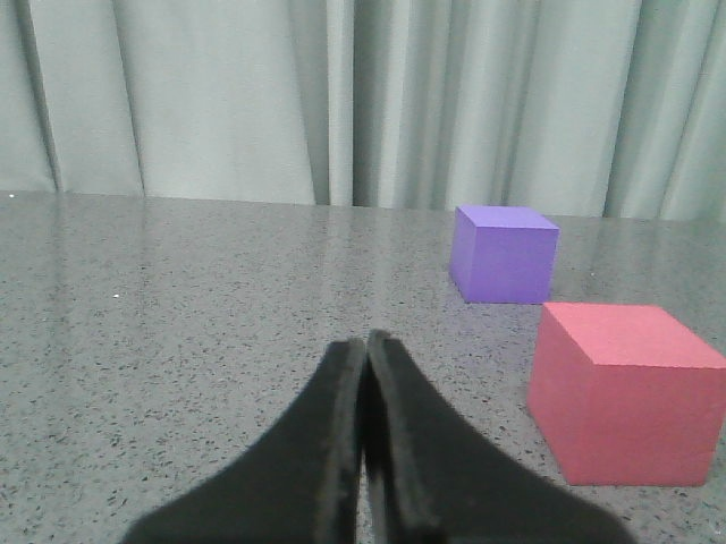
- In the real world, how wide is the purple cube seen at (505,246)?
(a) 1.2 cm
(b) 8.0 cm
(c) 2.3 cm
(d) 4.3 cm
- (b) 8.0 cm
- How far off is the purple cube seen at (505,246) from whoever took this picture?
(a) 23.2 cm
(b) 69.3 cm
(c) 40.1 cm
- (c) 40.1 cm
